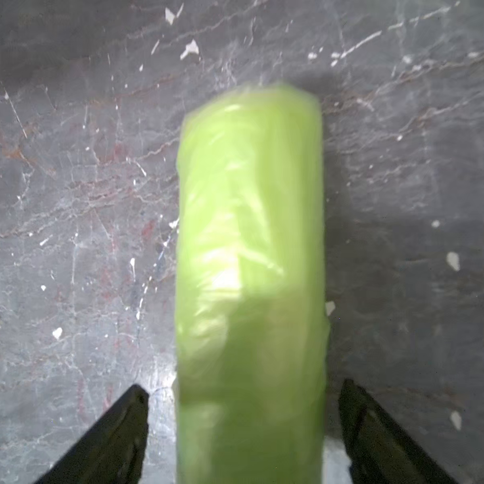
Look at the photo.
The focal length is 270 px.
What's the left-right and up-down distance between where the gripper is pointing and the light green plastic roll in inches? 0.1 inches right, then 1.5 inches up
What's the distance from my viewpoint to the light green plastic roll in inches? approx. 3.1 inches
